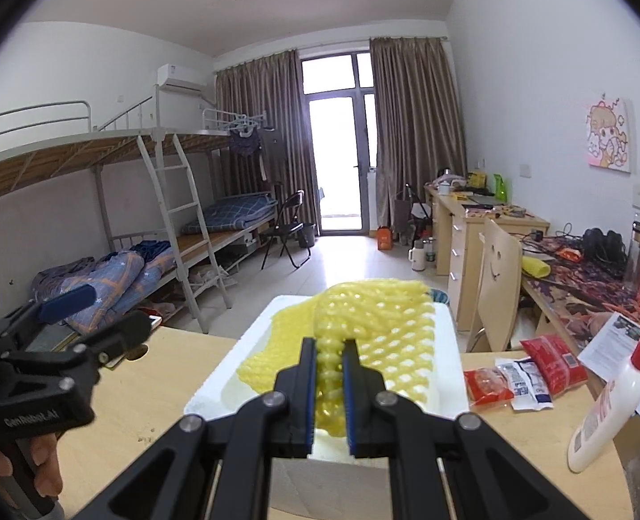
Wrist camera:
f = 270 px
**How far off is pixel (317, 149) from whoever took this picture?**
Relative to the camera, pixel (317, 149) sits at a depth of 138.9 in.

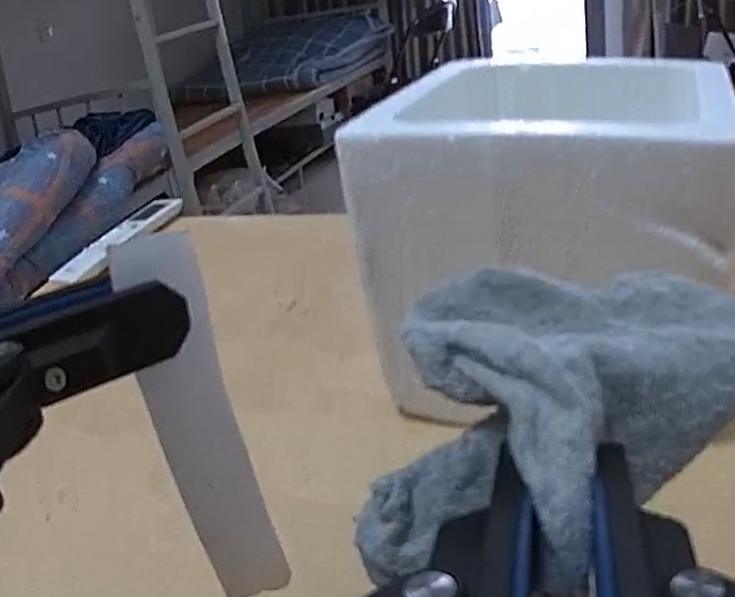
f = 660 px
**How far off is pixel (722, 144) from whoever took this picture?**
Relative to the camera, pixel (722, 144) sits at a depth of 8.4 in.

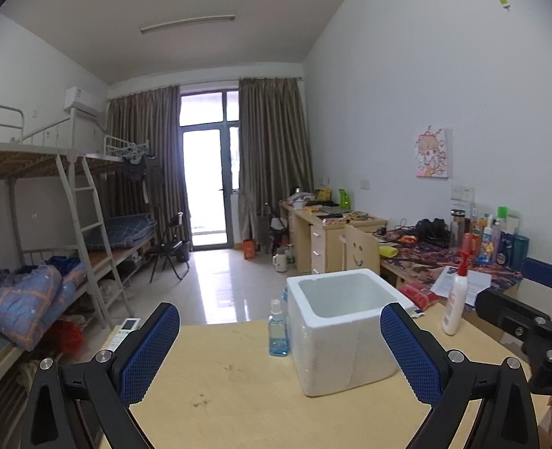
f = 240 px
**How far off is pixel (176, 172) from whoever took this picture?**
Relative to the camera, pixel (176, 172) sits at a depth of 135.2 in.

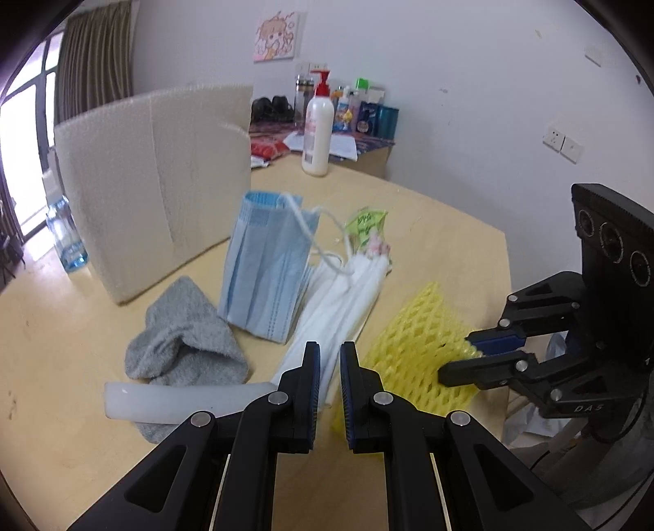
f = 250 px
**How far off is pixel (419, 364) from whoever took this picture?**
Relative to the camera, pixel (419, 364) sits at a depth of 5.2 in.

